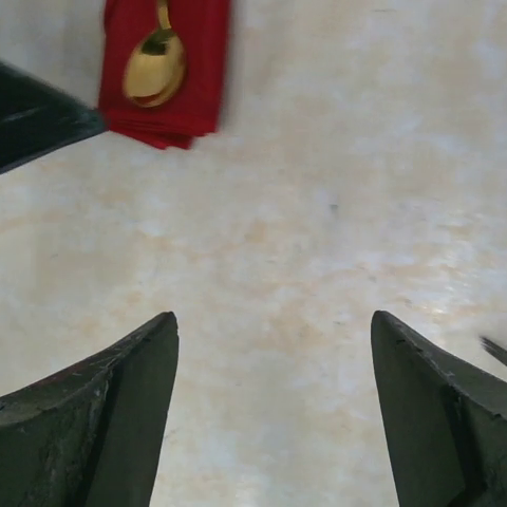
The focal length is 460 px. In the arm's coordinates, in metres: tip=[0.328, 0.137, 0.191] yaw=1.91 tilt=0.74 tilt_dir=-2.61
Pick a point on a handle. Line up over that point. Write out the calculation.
Handle: at (163, 23)
Going straight down, the gripper lands at: (322, 250)
Offset right in the image ≈ -0.105 m
Offset up in the image ≈ 0.150 m
Image right, in the arm's axes = (cos(yaw), sin(yaw)) = (cos(1.91), sin(1.91)) = (-0.333, 0.943)
Image up, in the arm's axes = (-sin(yaw), cos(yaw)) = (-0.943, -0.333)
Move = offset right × image right + offset up × image up = -0.105 × (-0.333, 0.943) + 0.150 × (-0.943, -0.333) = (-0.106, -0.149) m
Goal = tip + move = (0.328, 0.137) + (-0.106, -0.149) = (0.222, -0.012) m
Length of the move = √((-0.106)² + (-0.149)²) = 0.183 m
Already lined up (within 0.02 m)? 0.183 ≥ 0.02, so no
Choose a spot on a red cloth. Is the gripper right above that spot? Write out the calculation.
Red cloth: at (166, 126)
Going straight down, the gripper lands at: (322, 250)
Offset right in the image ≈ -0.103 m
Offset up in the image ≈ 0.084 m
Image right, in the arm's axes = (cos(yaw), sin(yaw)) = (cos(1.91), sin(1.91)) = (-0.333, 0.943)
Image up, in the arm's axes = (-sin(yaw), cos(yaw)) = (-0.943, -0.333)
Move = offset right × image right + offset up × image up = -0.103 × (-0.333, 0.943) + 0.084 × (-0.943, -0.333) = (-0.045, -0.125) m
Goal = tip + move = (0.328, 0.137) + (-0.045, -0.125) = (0.283, 0.012) m
Length of the move = √((-0.045)² + (-0.125)²) = 0.133 m
Lined up (within 0.02 m)? 0.133 ≥ 0.02, so no
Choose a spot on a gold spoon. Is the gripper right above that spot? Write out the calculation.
Gold spoon: at (156, 62)
Going straight down, the gripper lands at: (322, 250)
Offset right in the image ≈ -0.105 m
Offset up in the image ≈ 0.123 m
Image right, in the arm's axes = (cos(yaw), sin(yaw)) = (cos(1.91), sin(1.91)) = (-0.333, 0.943)
Image up, in the arm's axes = (-sin(yaw), cos(yaw)) = (-0.943, -0.333)
Move = offset right × image right + offset up × image up = -0.105 × (-0.333, 0.943) + 0.123 × (-0.943, -0.333) = (-0.081, -0.140) m
Goal = tip + move = (0.328, 0.137) + (-0.081, -0.140) = (0.247, -0.003) m
Length of the move = √((-0.081)² + (-0.140)²) = 0.162 m
Lined up (within 0.02 m)? 0.162 ≥ 0.02, so no
